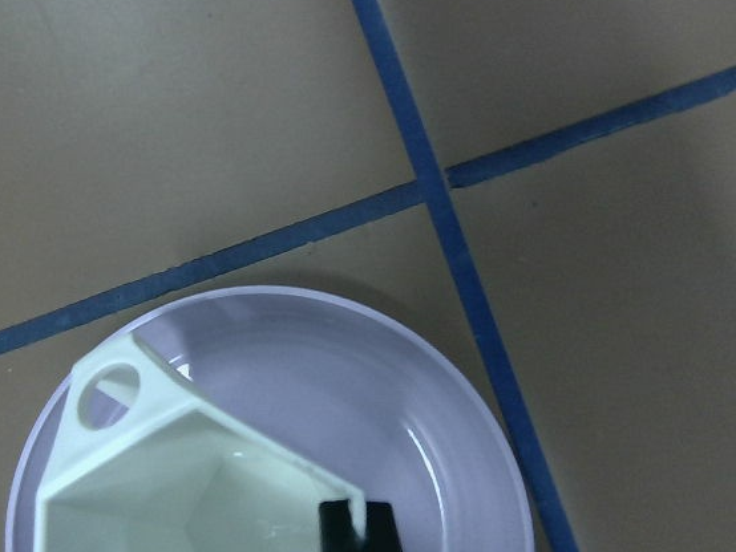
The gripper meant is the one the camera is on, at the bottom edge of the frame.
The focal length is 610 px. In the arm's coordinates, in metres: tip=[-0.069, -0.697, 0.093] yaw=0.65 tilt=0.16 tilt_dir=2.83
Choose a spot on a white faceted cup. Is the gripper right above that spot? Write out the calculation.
White faceted cup: pixel (165, 522)
Spot straight below the gripper: (365, 460)
Error right in the image ≈ -0.066 m
Error up in the image ≈ -0.010 m
Image right, in the arm's axes = (cos(yaw), sin(yaw)) = (cos(0.65), sin(0.65)) = (0.796, 0.605)
Image up, in the arm's axes = (-sin(yaw), cos(yaw)) = (-0.605, 0.796)
Move = error right × image right + error up × image up = -0.066 × (0.796, 0.605) + (-0.010) × (-0.605, 0.796) = (-0.046, -0.048) m
Goal = tip + move = (-0.069, -0.697) + (-0.046, -0.048) = (-0.115, -0.745) m
Distance to move = √((-0.046)² + (-0.048)²) = 0.066 m
Lined up (within 0.02 m)? 0.066 ≥ 0.02, so no
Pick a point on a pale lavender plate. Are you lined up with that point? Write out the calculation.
Pale lavender plate: pixel (417, 415)
Spot straight below the gripper: (365, 460)
Error right in the image ≈ 0.020 m
Error up in the image ≈ 0.018 m
Image right, in the arm's axes = (cos(yaw), sin(yaw)) = (cos(0.65), sin(0.65)) = (0.796, 0.605)
Image up, in the arm's axes = (-sin(yaw), cos(yaw)) = (-0.605, 0.796)
Move = error right × image right + error up × image up = 0.020 × (0.796, 0.605) + 0.018 × (-0.605, 0.796) = (0.005, 0.026) m
Goal = tip + move = (-0.069, -0.697) + (0.005, 0.026) = (-0.064, -0.671) m
Distance to move = √(0.005² + 0.026²) = 0.026 m
Lined up (within 0.02 m)? 0.026 ≥ 0.02, so no
